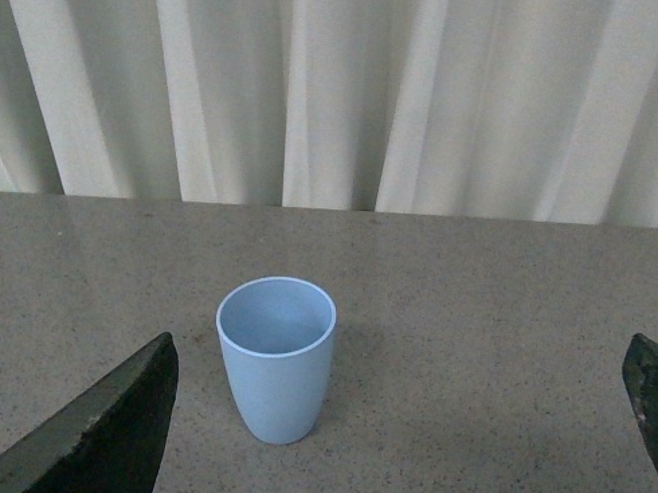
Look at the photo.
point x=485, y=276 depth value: 57.4 cm
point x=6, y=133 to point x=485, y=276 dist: 59.0 cm
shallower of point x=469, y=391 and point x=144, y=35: point x=469, y=391
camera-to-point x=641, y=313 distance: 52.3 cm
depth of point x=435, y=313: 51.7 cm
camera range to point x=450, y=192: 67.8 cm
